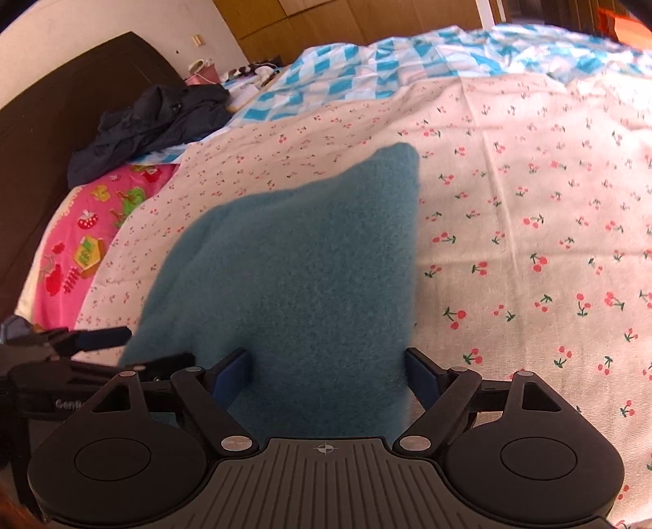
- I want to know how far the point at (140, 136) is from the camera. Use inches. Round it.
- 22 in.
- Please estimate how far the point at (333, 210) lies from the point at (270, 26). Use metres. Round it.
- 2.19 m.
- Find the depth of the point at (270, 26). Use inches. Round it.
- 60 in.
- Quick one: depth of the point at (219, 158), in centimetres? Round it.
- 49 cm.
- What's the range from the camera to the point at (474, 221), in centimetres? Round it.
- 22 cm.
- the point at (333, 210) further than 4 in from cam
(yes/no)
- Yes.
